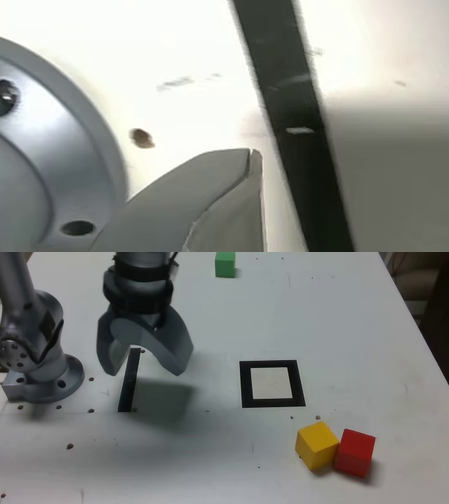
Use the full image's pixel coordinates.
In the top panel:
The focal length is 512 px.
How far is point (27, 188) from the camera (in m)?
0.187
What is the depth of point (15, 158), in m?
0.184
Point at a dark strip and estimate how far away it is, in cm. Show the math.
Location: (281, 82)
Edge pixels: (257, 87), (311, 70)
Size in the image = sqrt((311 - 257)^2 + (87 - 70)^2) = 57 px
Actual size ≈ 1.9 cm
Depth = focal length * actual size / size in the image = 512 * 1.9 / 57 = 17.1 cm
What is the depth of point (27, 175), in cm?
18.7
